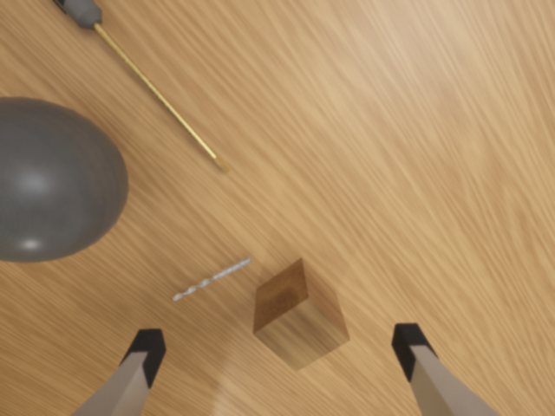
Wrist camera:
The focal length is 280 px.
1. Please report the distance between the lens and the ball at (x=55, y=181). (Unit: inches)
Maybe 3.8 inches.
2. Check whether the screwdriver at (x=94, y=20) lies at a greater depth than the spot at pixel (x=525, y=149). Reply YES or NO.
NO
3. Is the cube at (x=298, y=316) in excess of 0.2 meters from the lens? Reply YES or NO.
NO
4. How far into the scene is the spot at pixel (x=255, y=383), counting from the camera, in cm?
Roughly 21.6 centimeters.
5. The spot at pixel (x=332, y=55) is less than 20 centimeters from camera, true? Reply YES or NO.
YES
